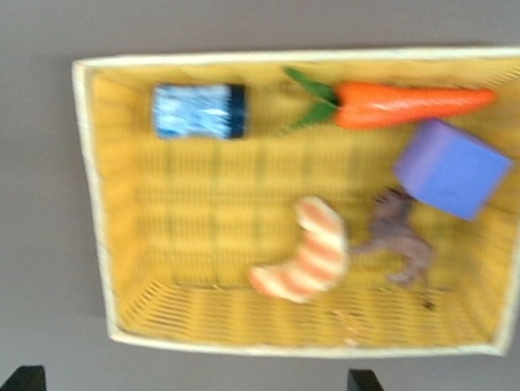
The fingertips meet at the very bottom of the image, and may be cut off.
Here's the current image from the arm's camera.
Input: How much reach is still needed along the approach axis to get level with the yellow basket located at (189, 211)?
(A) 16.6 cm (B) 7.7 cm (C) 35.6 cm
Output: (C)
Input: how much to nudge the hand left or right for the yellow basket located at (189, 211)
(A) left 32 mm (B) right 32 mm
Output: (A)
